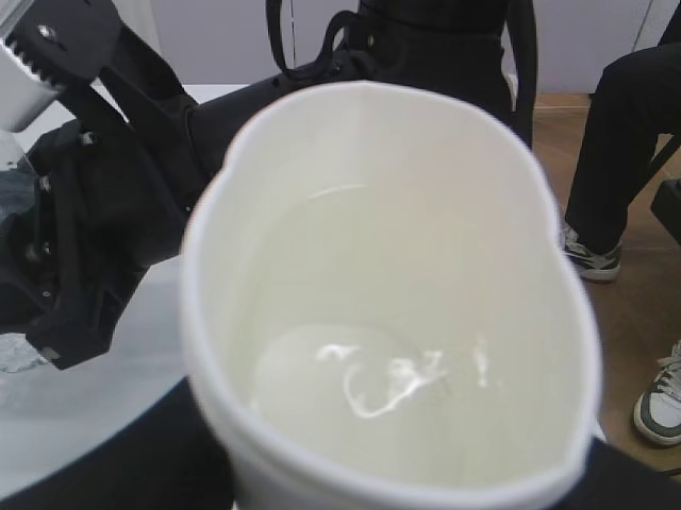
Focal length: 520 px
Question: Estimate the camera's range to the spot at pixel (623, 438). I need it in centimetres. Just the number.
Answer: 105

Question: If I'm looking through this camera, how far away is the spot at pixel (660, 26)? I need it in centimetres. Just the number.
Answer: 162

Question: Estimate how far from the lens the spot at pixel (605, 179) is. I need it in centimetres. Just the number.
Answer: 121

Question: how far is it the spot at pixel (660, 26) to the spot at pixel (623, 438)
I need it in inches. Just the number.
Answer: 50

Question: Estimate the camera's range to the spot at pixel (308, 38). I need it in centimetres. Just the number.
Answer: 151

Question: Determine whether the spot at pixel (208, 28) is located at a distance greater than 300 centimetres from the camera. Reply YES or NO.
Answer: NO

